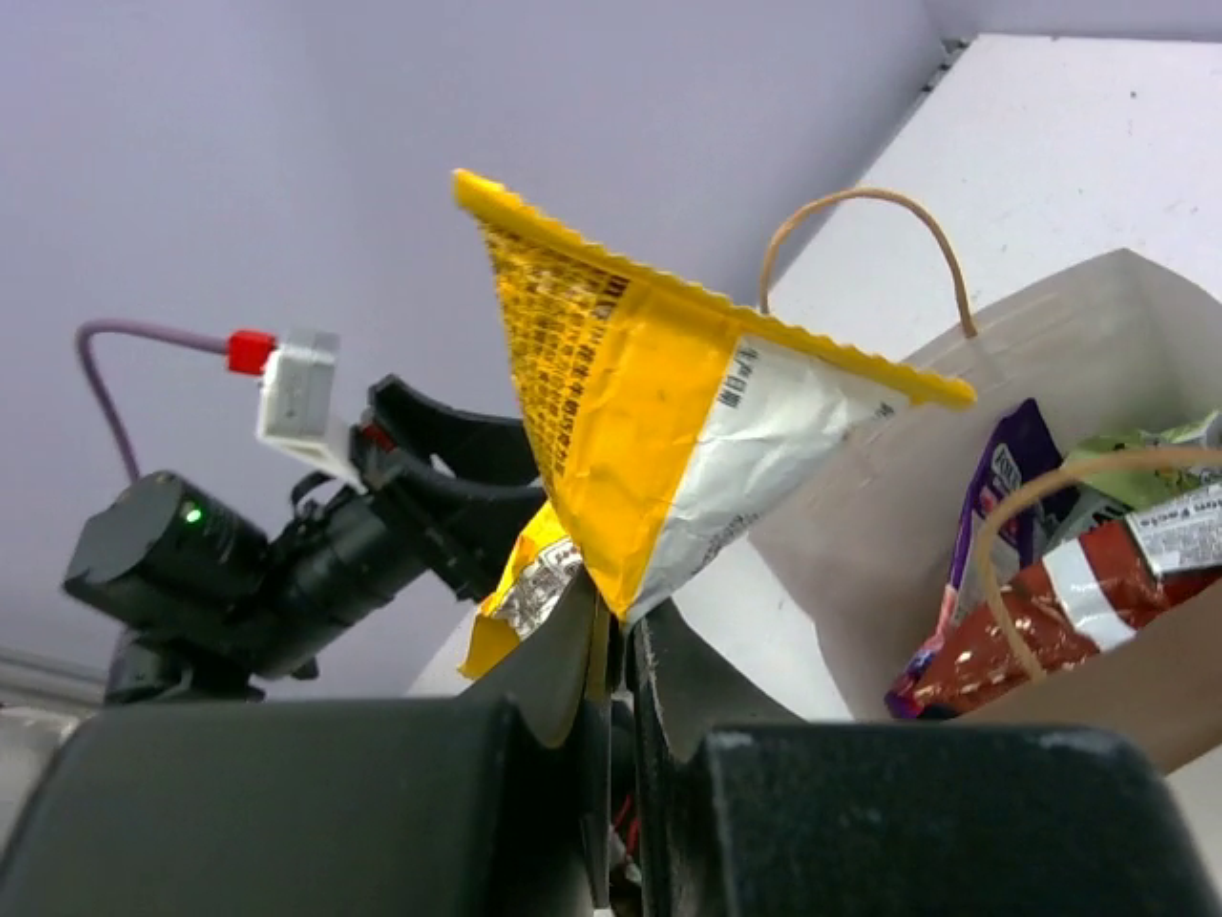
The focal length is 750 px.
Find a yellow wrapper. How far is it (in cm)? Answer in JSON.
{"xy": [680, 409], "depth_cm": 9.6}
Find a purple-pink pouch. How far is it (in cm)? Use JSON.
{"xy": [1020, 449], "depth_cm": 38.3}
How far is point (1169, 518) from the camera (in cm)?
28.2
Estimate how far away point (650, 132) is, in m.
0.72
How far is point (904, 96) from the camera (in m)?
0.85
